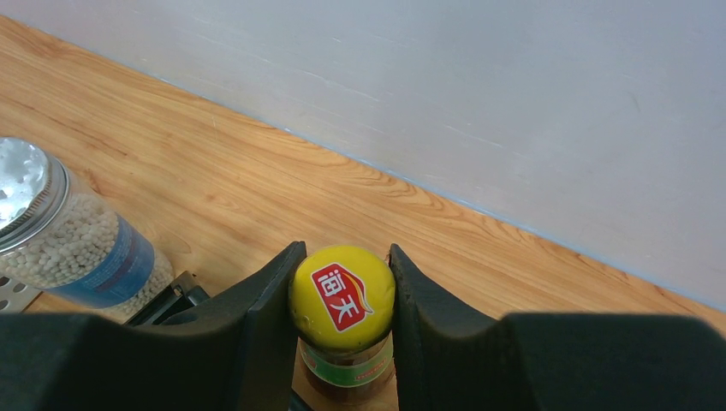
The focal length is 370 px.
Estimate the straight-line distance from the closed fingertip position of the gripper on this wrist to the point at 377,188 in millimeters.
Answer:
204

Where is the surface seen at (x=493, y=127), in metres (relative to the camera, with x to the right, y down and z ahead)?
(0.095, -0.054, 0.261)

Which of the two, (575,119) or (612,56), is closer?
(612,56)

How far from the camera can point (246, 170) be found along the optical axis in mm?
353

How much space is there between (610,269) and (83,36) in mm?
587

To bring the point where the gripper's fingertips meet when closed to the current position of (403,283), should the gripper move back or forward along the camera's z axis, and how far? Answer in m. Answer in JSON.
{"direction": "back", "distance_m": 0.049}

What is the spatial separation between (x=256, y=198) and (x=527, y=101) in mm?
235

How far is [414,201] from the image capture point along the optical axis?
0.345 metres

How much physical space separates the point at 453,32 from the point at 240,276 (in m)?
0.238

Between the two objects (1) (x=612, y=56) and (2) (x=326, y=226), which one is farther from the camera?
(2) (x=326, y=226)

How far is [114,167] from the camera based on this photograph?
1.142ft

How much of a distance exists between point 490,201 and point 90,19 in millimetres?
437

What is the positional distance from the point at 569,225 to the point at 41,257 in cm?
35.7

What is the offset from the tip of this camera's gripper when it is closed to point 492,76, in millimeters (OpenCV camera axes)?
(89, -99, 80)

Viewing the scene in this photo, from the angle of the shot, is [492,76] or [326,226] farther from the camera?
[326,226]

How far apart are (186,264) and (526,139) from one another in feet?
0.925

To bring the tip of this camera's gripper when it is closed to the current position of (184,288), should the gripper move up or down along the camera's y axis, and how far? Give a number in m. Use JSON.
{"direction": "down", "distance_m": 0.034}

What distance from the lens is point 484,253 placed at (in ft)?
1.055

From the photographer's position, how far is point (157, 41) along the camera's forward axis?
35.3 centimetres

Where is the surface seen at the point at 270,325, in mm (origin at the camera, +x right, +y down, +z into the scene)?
(-22, 30, 91)

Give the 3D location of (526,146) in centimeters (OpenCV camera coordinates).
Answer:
(11.9, -4.0, 26.2)

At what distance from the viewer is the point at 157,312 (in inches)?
9.65

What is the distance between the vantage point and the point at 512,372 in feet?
0.101

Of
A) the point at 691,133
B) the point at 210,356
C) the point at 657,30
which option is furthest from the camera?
the point at 691,133

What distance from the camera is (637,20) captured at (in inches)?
6.82

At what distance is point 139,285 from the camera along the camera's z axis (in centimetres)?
25.0

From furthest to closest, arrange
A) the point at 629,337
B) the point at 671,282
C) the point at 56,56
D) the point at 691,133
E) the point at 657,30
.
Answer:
the point at 56,56 > the point at 671,282 > the point at 691,133 > the point at 657,30 > the point at 629,337
